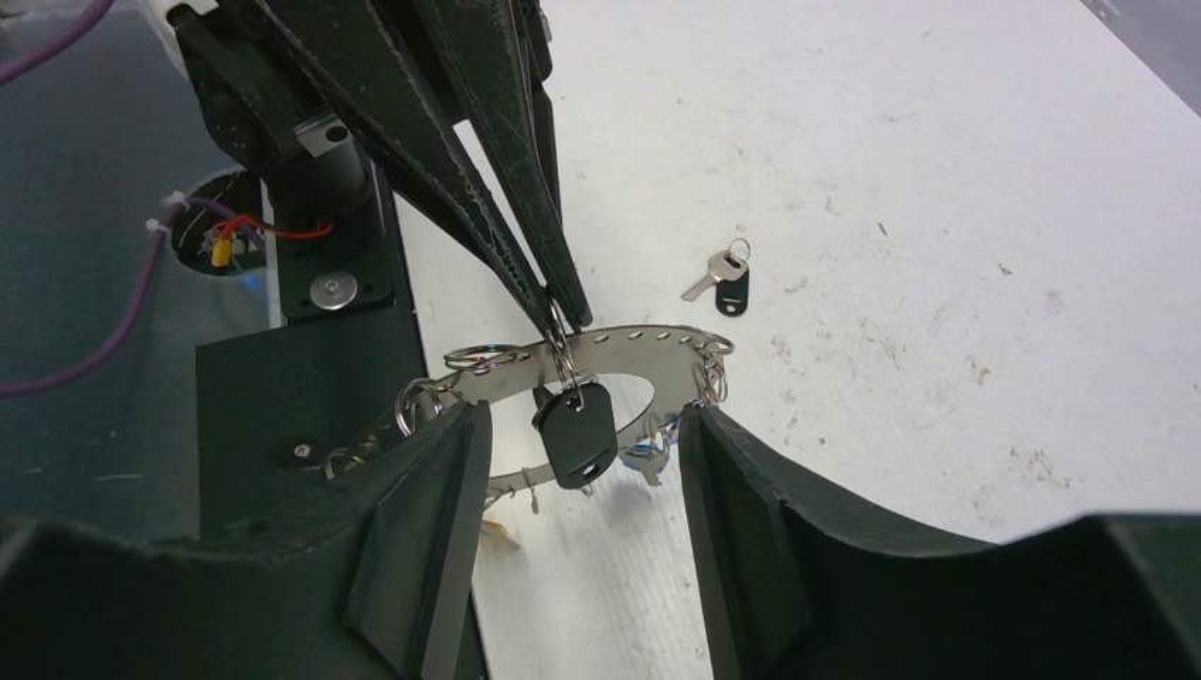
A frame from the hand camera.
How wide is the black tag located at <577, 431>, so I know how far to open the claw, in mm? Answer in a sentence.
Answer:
Width-wise, the black tag located at <577, 431> comes in at 21mm.
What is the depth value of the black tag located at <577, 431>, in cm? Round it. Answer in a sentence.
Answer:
Relative to the camera, the black tag located at <577, 431> sits at a depth of 17cm.
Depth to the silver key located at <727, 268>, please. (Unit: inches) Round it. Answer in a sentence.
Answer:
In camera coordinates, the silver key located at <727, 268> has a depth of 17in.
